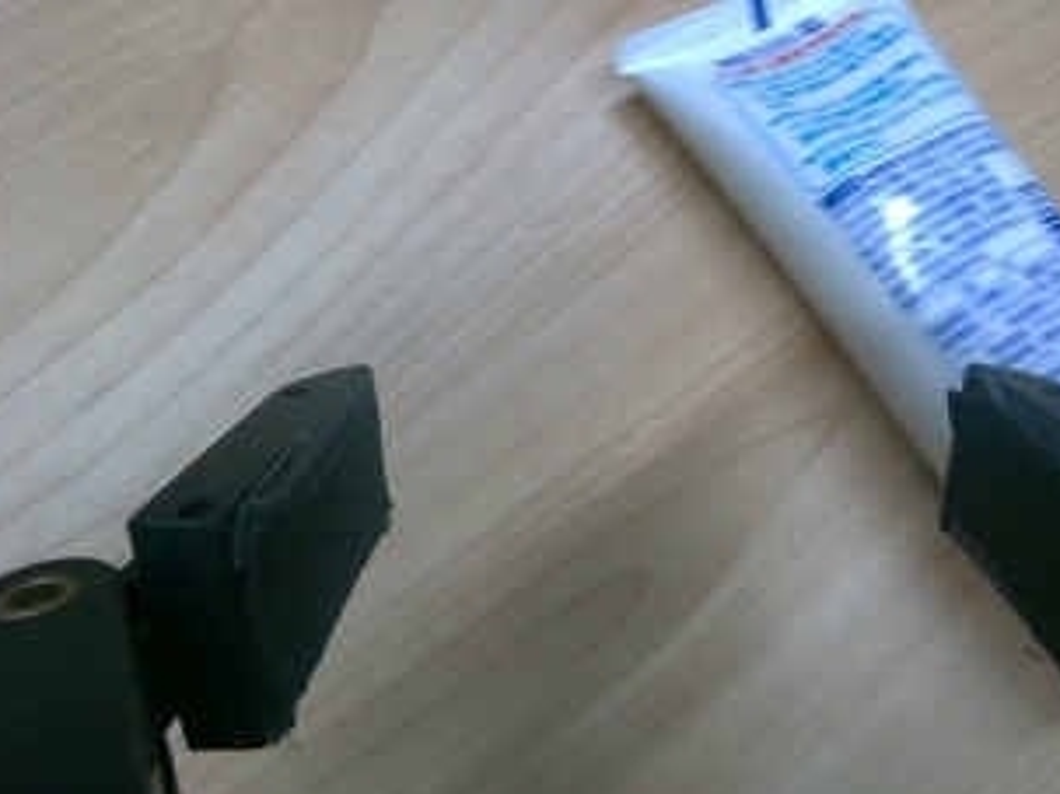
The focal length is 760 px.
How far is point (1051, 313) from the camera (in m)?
0.119
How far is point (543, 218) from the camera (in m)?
0.149
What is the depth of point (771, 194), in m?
0.135
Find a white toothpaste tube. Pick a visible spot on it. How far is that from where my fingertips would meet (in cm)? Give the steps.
Where the fingertips would meet: at (680, 433), depth ≈ 11.2 cm
White toothpaste tube: at (830, 120), depth ≈ 13.6 cm
Ahead = object depth - fingertip depth = 13.6 - 11.2 = 2.4 cm
Right of the fingertips ≈ 2.9 cm
Down from the fingertips ≈ -5.6 cm
Distance = √(ahead² + right² + down²) = √(2.4² + 2.9² + (-5.6)²) = 6.7 cm
